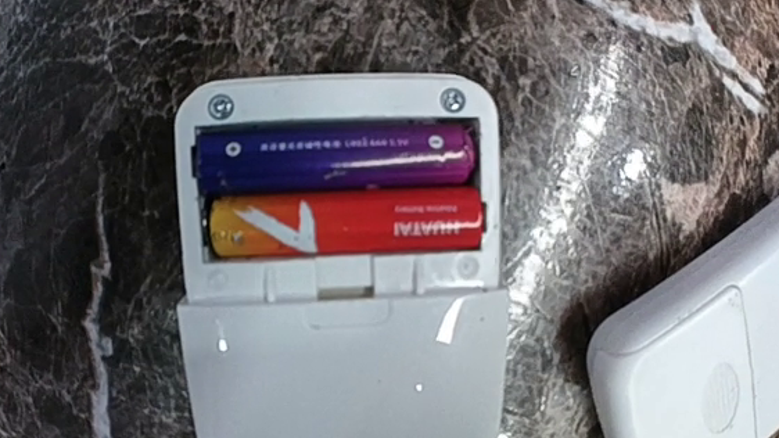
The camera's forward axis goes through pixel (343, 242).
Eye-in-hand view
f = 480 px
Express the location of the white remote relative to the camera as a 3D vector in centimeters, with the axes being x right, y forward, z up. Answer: (0.1, 7.5, -3.0)
